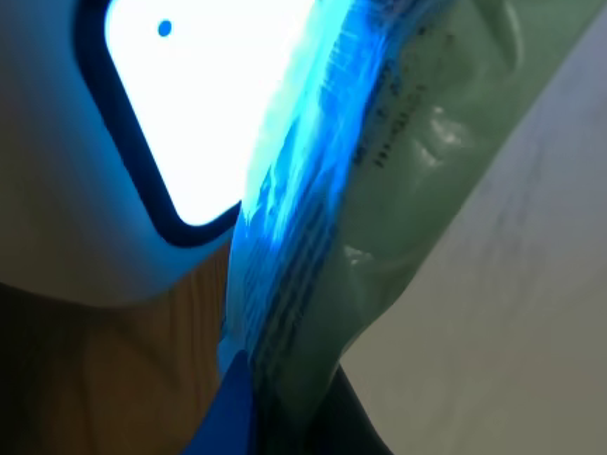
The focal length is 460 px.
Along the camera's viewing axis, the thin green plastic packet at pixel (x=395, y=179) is 0.066 m out.
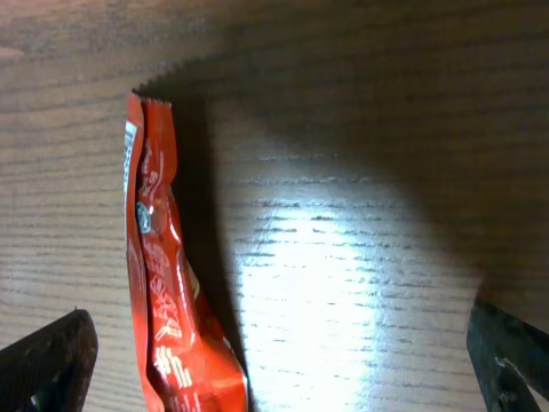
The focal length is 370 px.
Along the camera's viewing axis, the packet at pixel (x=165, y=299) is 0.098 m out.
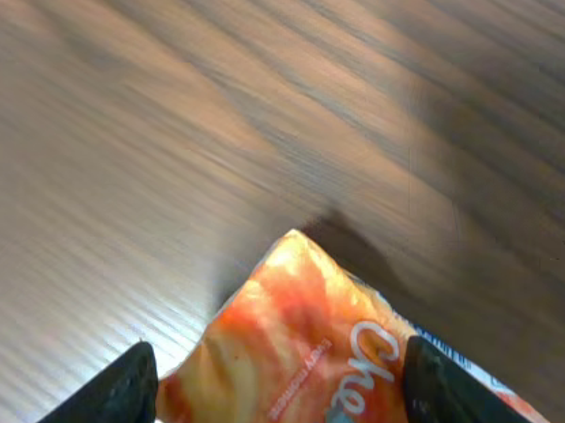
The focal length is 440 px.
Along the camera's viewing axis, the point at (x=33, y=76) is 0.143 m out.
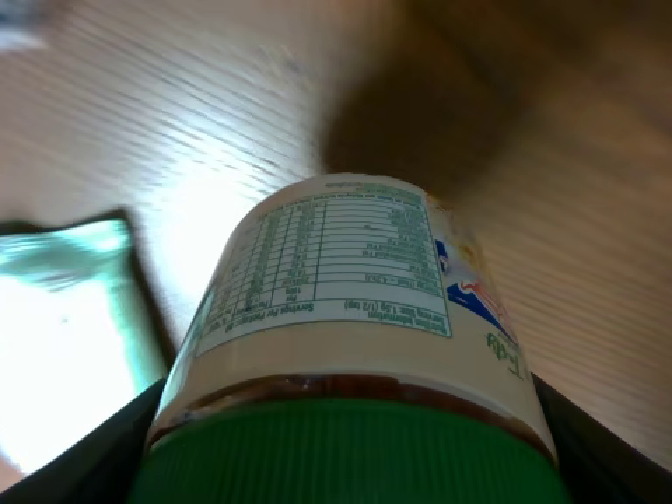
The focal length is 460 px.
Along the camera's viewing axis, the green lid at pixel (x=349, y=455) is 0.051 m out.
